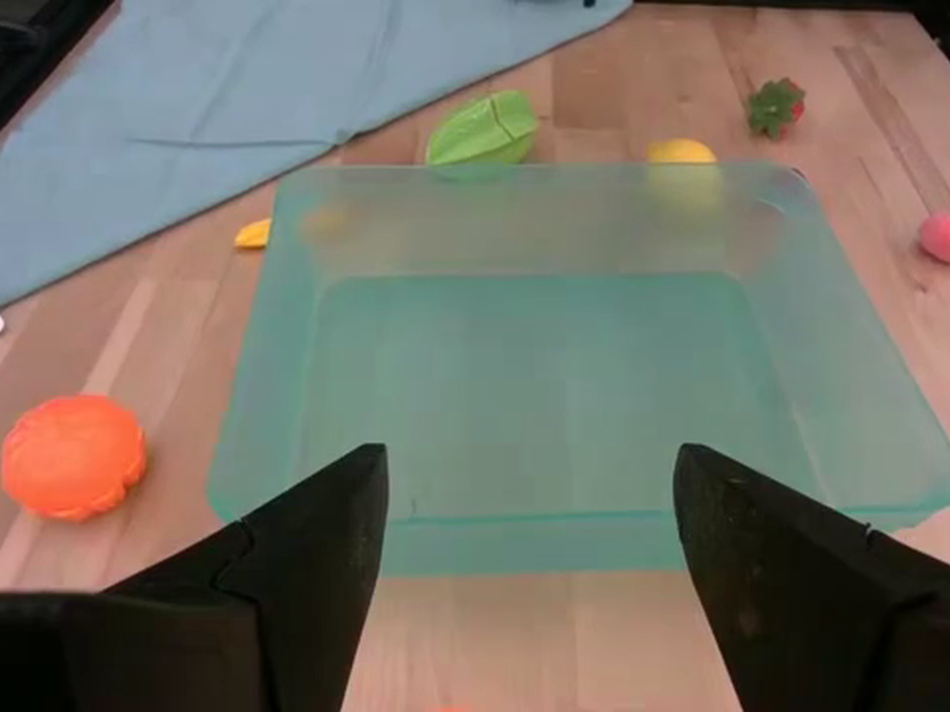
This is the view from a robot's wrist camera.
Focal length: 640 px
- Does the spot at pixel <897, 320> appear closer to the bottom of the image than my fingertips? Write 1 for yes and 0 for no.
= 0
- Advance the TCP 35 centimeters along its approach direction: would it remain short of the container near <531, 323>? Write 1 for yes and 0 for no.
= 0
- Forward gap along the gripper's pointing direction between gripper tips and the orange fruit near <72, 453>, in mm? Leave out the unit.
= 124
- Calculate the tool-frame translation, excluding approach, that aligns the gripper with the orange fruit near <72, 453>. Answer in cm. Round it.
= left: 17, then down: 6
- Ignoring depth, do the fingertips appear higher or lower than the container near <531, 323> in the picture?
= lower
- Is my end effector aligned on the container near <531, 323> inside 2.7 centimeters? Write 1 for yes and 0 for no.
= 0
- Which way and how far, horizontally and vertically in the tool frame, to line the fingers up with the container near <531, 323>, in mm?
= right: 18, then down: 40
